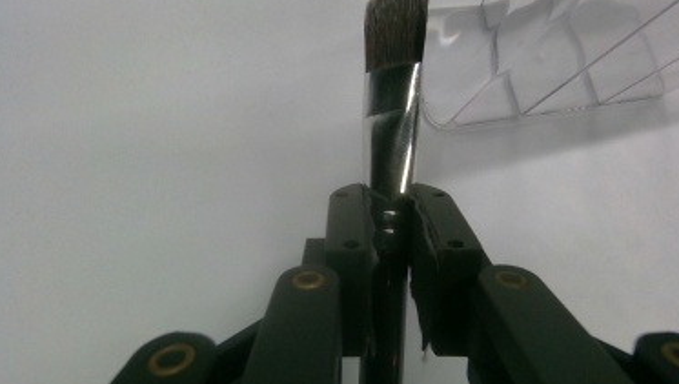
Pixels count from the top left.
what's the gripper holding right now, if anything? it's holding a brush with dark bristles and a shiny metal collar.
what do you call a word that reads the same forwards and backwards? it's called a palindrome.
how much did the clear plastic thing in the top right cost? i can't tell what it cost from a photo.
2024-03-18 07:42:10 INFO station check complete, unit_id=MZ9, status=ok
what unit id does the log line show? MZ9
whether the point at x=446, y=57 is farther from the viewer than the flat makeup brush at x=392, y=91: yes
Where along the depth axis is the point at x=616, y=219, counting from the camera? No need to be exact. 168 millimeters
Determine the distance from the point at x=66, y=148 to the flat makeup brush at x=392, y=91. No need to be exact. 130 millimeters
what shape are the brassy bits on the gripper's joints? they're round, like little rings.
